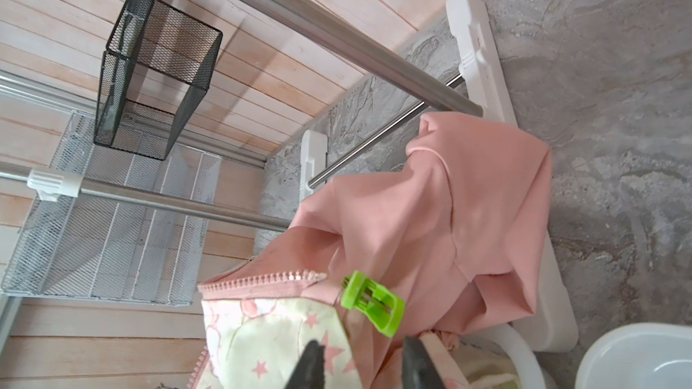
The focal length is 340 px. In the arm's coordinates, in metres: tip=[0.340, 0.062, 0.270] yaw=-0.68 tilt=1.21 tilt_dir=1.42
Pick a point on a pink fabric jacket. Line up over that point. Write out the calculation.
Pink fabric jacket: pixel (439, 228)
Spot straight below the gripper: (656, 359)
Gap right in the picture ~ -0.031 m
Gap up in the picture ~ 0.056 m
Picture right, in the arm's axes = (cos(yaw), sin(yaw)) = (cos(-0.68), sin(-0.68)) = (0.778, -0.629)
Picture up, in the arm's axes = (-sin(yaw), cos(yaw)) = (0.629, 0.778)
Move = gap right * picture right + gap up * picture up = -0.031 * (0.778, -0.629) + 0.056 * (0.629, 0.778) = (0.011, 0.063) m
Target = tip + move = (0.340, 0.062) + (0.011, 0.063) = (0.351, 0.125) m
Length of the move = sqrt(0.011**2 + 0.063**2) = 0.064 m
Already lined up (within 0.02 m)? 0.064 >= 0.02, so no
